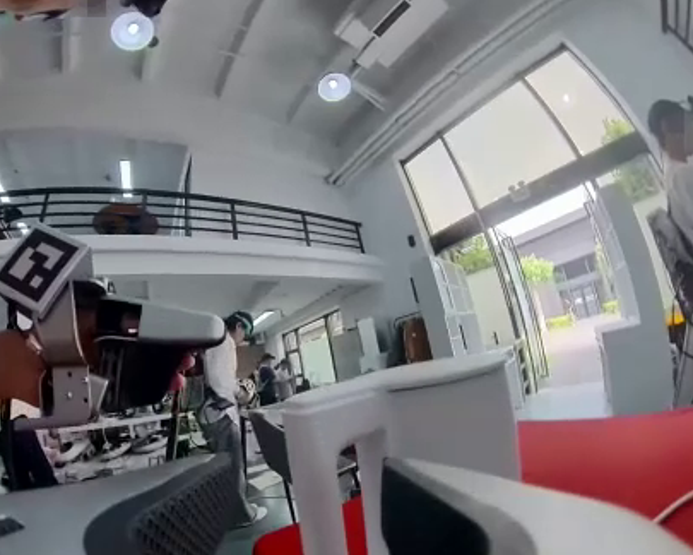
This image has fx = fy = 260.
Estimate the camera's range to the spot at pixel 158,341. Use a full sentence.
In camera coordinates, the spot at pixel 158,341 has a depth of 166 millimetres.
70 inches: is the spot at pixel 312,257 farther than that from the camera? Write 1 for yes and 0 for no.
1
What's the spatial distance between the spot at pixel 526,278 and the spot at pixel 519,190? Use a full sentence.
In the real scene, the spot at pixel 526,278 and the spot at pixel 519,190 are separated by 1216 millimetres, point to point.
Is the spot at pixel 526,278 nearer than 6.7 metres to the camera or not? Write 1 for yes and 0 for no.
1
